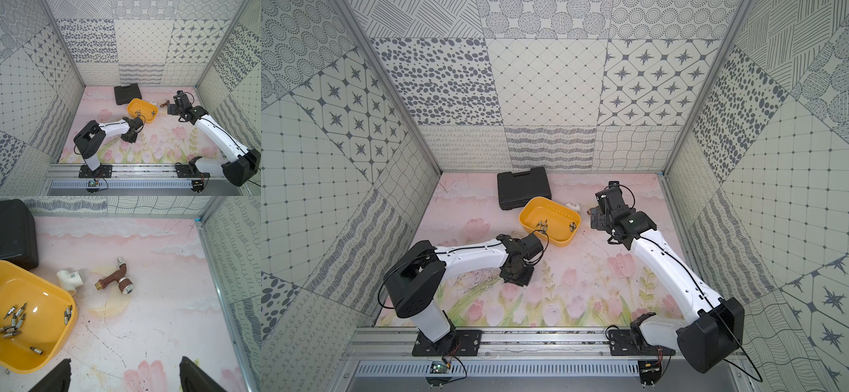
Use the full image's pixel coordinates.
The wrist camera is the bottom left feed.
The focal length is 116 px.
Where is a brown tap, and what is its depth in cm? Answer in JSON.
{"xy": [118, 274], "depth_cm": 32.7}
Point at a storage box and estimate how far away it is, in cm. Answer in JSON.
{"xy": [32, 285], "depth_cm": 31.8}
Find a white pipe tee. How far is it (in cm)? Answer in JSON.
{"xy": [69, 280], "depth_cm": 29.8}
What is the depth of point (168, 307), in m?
0.337
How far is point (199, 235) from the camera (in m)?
0.450
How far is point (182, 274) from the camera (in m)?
0.373
